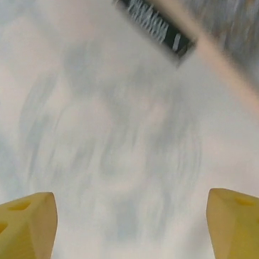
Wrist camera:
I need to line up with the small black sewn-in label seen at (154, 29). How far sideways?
1.3 centimeters to the right.
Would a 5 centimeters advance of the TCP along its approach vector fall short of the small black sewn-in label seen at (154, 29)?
Yes.
